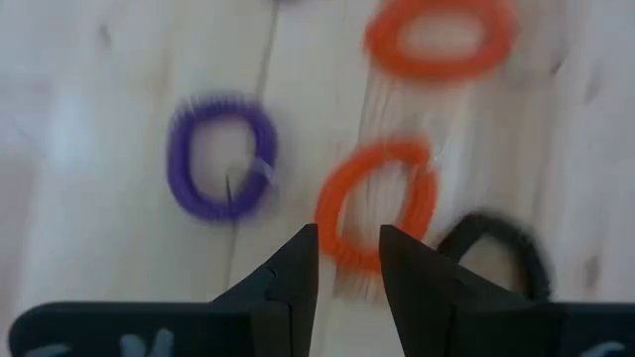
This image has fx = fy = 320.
How do the spot at pixel column 443, row 296 and the spot at pixel column 578, row 278 compare, which is closer to the camera?
spot at pixel column 443, row 296
How far does the camera sit from the spot at pixel column 198, row 218 in inches?
5.2
Can you estimate how far the spot at pixel column 177, row 201 is from the spot at pixel column 426, row 39 in inches?
5.0
Guess how far the spot at pixel column 166, row 26 is from the lens. Use inches.
5.8
The spot at pixel column 426, row 39 is how far from the camera in inches?
5.5
Check whether the distance from the camera to the spot at pixel column 443, row 203 is below 4 inches.
no
